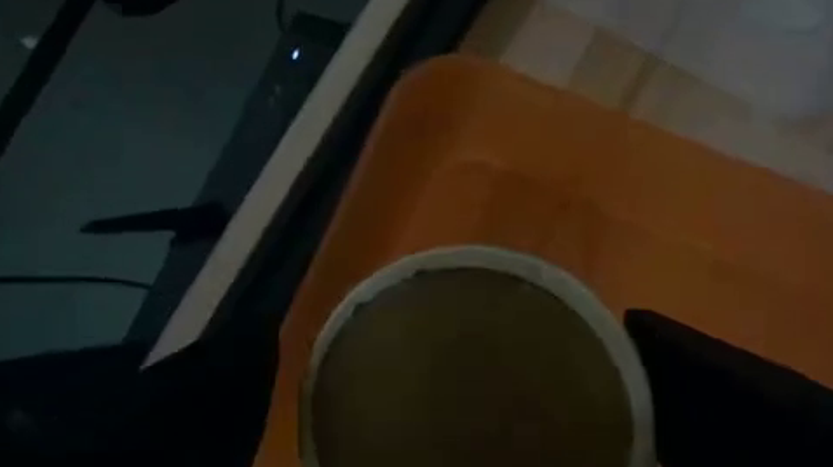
Prompt: How far off is the tan-lidded jar at pixel x=466, y=399 from the hand's fingertips? (in cm)
Response: 1.9 centimeters

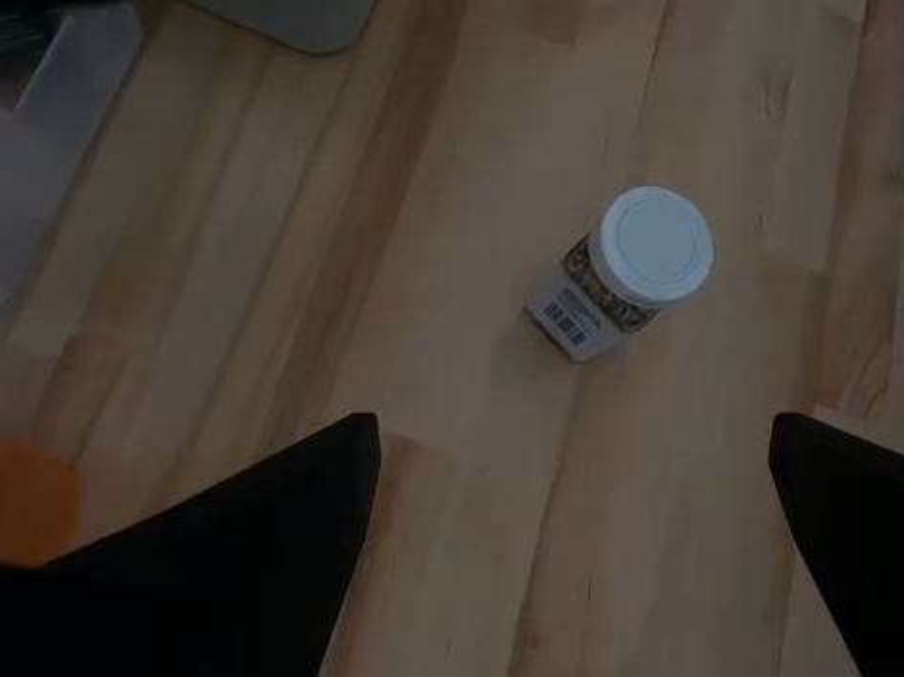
Prompt: How far off is the white-lidded jar at pixel x=627, y=268 from the hand's fingertips? (in cm)
Response: 12.5 centimeters

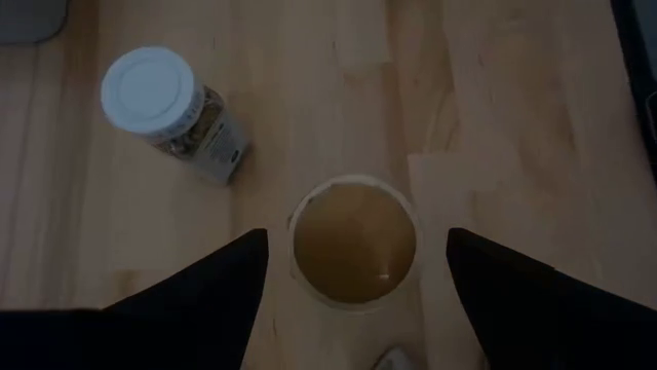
Prompt: How far off is the tan-lidded jar at pixel x=355, y=242 from the hand's fingertips? (in cm)
Response: 2.9 centimeters

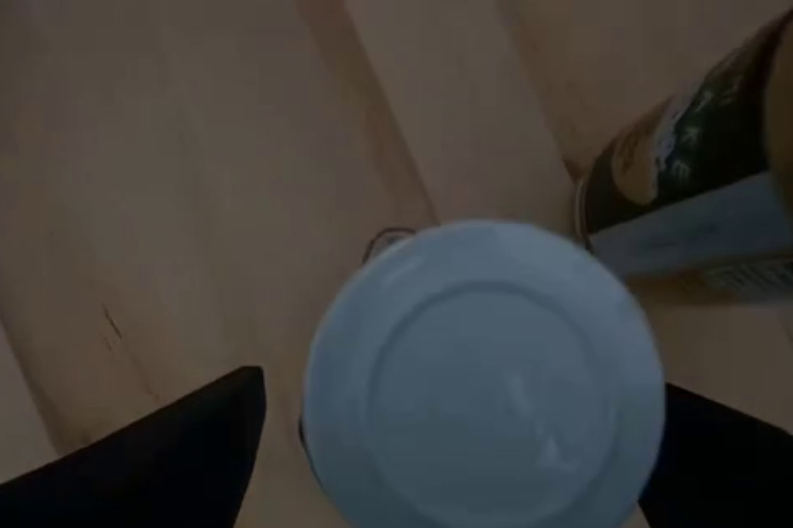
Prompt: How far off is the white-lidded jar at pixel x=484, y=403 from the hand's fingertips? (in cm)
Response: 4.9 centimeters

